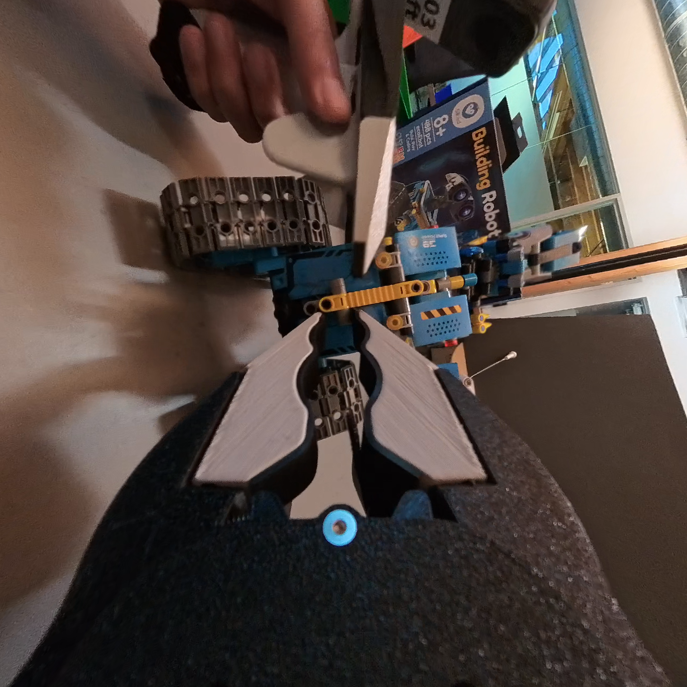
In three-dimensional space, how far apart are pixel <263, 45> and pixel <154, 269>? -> 127mm
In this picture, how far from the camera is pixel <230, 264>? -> 167mm
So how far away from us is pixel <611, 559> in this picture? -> 352mm
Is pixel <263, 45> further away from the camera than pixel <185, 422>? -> yes
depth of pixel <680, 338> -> 2806mm
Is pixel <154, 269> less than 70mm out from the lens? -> no
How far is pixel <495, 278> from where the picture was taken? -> 180mm
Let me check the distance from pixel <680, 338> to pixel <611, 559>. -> 3851mm
